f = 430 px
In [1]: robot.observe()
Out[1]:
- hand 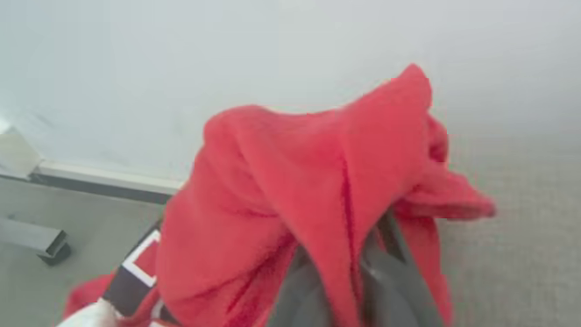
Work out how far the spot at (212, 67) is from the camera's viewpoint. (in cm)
44.1 centimeters from the camera.

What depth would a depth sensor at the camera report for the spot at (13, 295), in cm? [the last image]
About 60.3 centimeters from the camera.

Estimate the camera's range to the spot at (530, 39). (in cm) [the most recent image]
The camera is 29.6 centimeters from the spot at (530, 39).

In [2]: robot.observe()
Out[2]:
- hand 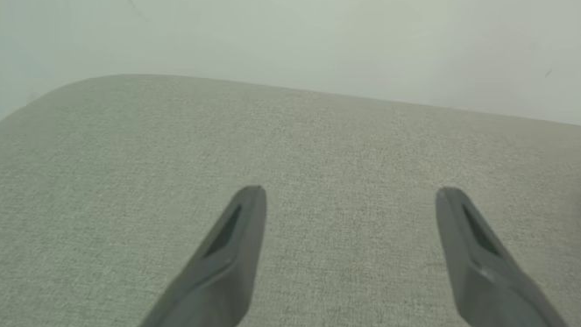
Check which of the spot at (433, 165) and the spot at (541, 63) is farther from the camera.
It's the spot at (541, 63).

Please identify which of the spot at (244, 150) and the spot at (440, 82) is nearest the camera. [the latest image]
Looks like the spot at (244, 150).

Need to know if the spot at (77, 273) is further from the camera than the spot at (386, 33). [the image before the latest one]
yes

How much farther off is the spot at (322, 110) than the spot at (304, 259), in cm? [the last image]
Depth difference is 16.0 centimeters.

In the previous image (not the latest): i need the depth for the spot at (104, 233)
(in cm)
Maybe 65.9 centimeters.

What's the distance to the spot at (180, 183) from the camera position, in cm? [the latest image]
Roughly 28.5 centimeters from the viewpoint.

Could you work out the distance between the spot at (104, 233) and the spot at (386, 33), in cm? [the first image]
About 52.0 centimeters, straight-line.

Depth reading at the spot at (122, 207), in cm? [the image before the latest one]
Maybe 68.6 centimeters.

